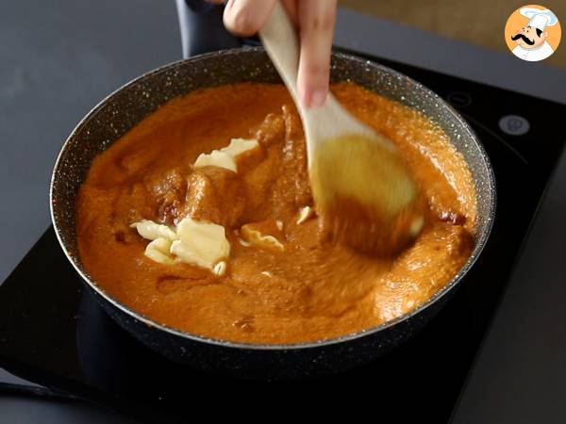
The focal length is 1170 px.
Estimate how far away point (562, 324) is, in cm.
76.5
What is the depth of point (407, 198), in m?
0.768
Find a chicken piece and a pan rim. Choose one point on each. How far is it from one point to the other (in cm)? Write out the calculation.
Chicken piece: pixel (214, 197), depth ~ 79.5 cm
Pan rim: pixel (291, 345), depth ~ 64.7 cm
Gap across the image ~ 9.8 cm
Depth gap = 79.5 - 64.7 = 14.8 cm
Straight-line distance = sqrt(gap across the image**2 + depth gap**2) = sqrt(9.8**2 + 14.8**2) = 17.8 cm
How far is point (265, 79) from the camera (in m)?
0.881
